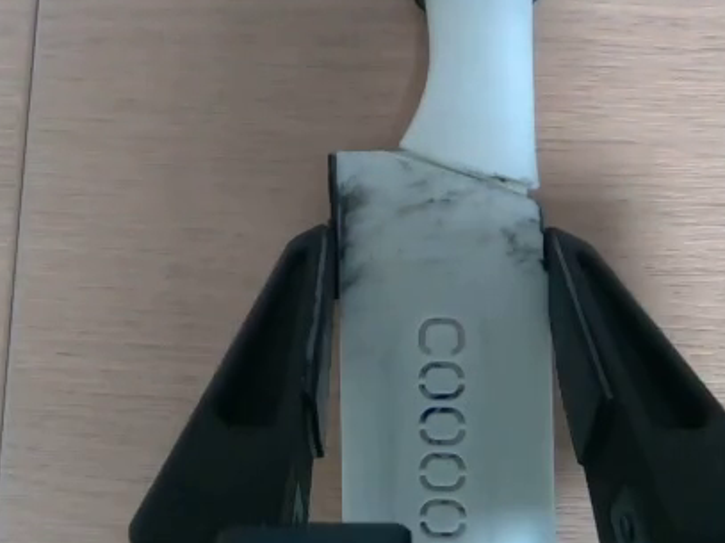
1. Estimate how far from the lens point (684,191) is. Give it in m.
roughly 0.141 meters
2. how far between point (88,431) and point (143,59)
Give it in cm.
roughly 9.4 centimeters
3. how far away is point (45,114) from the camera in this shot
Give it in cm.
roughly 15.2 centimeters
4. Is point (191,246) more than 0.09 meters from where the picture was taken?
yep
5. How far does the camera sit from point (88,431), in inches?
roughly 5.5 inches
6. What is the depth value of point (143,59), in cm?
roughly 15.3 centimeters
